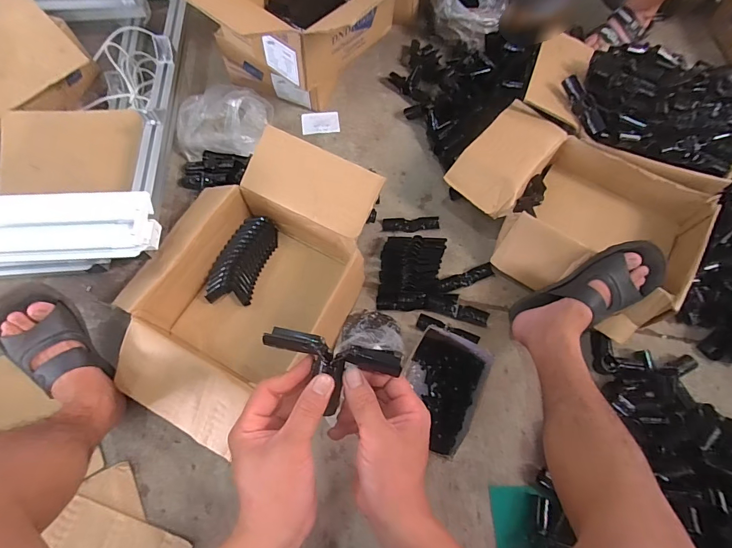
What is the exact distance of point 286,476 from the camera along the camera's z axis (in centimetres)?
29.6

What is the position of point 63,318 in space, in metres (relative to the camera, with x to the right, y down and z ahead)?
(-0.488, 0.071, 0.615)

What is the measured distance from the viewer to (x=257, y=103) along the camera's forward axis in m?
0.875

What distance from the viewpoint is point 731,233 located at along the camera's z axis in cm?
83.5

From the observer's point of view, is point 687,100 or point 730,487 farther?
point 687,100

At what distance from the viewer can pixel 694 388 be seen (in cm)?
75.7

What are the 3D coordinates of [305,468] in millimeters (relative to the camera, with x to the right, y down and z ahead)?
(-49, 157, 307)

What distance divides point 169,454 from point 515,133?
946 millimetres

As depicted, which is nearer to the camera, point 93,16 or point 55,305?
point 55,305

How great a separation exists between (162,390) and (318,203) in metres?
0.428

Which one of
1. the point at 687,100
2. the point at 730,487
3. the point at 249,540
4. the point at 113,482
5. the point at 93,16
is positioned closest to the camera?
the point at 249,540

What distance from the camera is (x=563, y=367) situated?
60.5 cm

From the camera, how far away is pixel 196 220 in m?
0.749

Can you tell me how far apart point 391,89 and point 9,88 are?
0.905 meters

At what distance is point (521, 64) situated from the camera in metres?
1.022

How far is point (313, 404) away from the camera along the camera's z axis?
32.7 centimetres

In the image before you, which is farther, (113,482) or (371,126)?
(371,126)

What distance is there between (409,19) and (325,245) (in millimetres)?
832

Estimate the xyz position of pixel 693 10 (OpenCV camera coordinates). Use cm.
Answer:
(118.5, -95.5, 137.6)

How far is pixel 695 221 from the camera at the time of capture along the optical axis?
2.640 feet

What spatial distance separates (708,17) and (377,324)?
166.3cm

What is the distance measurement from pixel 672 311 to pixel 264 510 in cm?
76.4

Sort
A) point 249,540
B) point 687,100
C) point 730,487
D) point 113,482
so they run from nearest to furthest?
point 249,540 → point 730,487 → point 113,482 → point 687,100
